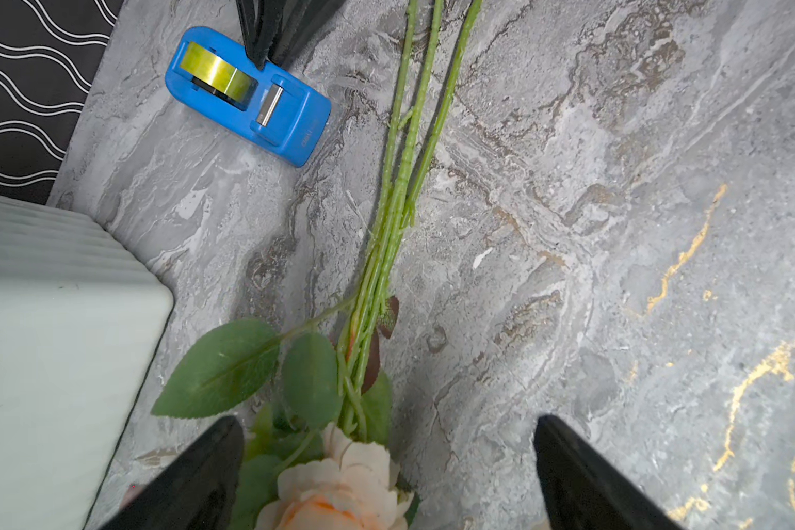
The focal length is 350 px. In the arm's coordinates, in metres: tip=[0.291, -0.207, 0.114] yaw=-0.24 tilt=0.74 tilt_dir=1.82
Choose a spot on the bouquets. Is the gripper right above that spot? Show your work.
Bouquets: at (400, 184)
Spot straight below the gripper: (469, 355)
Offset right in the picture ≈ -0.031 m
Offset up in the picture ≈ 0.089 m
Picture right, in the arm's axes = (cos(yaw), sin(yaw)) = (cos(-0.24), sin(-0.24)) = (0.971, -0.238)
Picture up, in the arm's axes = (-sin(yaw), cos(yaw)) = (0.238, 0.971)
Move = offset right × picture right + offset up × picture up = -0.031 × (0.971, -0.238) + 0.089 × (0.238, 0.971) = (-0.009, 0.094) m
New position = tip + move = (0.291, -0.207) + (-0.009, 0.094) = (0.282, -0.113) m
Distance to move = √((-0.009)² + 0.094²) = 0.094 m
Lined up (within 0.02 m)? 0.094 ≥ 0.02, so no
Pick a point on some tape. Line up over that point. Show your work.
Tape: at (212, 69)
Spot straight below the gripper: (469, 355)
Offset right in the picture ≈ -0.138 m
Offset up in the picture ≈ 0.160 m
Picture right, in the arm's axes = (cos(yaw), sin(yaw)) = (cos(-0.24), sin(-0.24)) = (0.971, -0.238)
Picture up, in the arm's axes = (-sin(yaw), cos(yaw)) = (0.238, 0.971)
Move = offset right × picture right + offset up × picture up = -0.138 × (0.971, -0.238) + 0.160 × (0.238, 0.971) = (-0.096, 0.188) m
New position = tip + move = (0.291, -0.207) + (-0.096, 0.188) = (0.195, -0.019) m
Distance to move = √((-0.096)² + 0.188²) = 0.211 m
Already lined up (within 0.02 m)? 0.211 ≥ 0.02, so no
